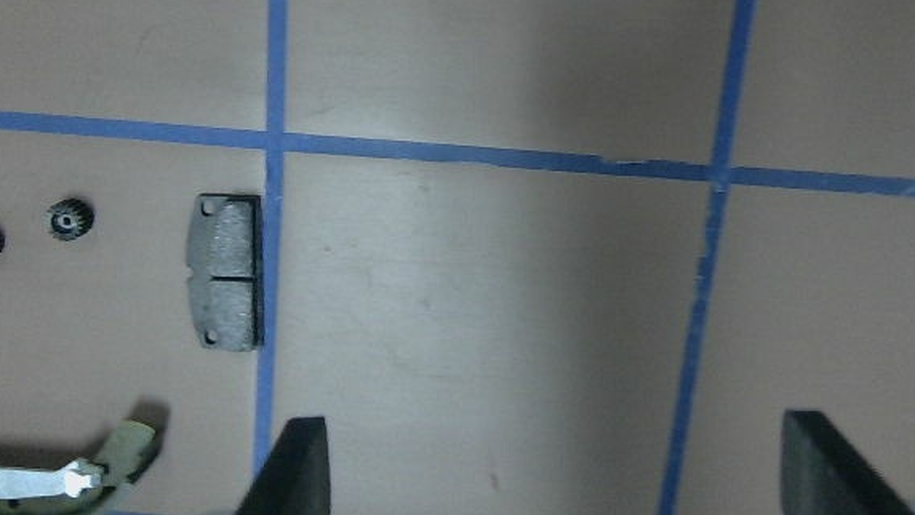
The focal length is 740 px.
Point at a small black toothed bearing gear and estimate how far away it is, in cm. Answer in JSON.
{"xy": [69, 216], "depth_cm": 40.0}
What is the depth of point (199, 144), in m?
0.398
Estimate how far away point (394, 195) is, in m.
0.403
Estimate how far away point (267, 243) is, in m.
0.409
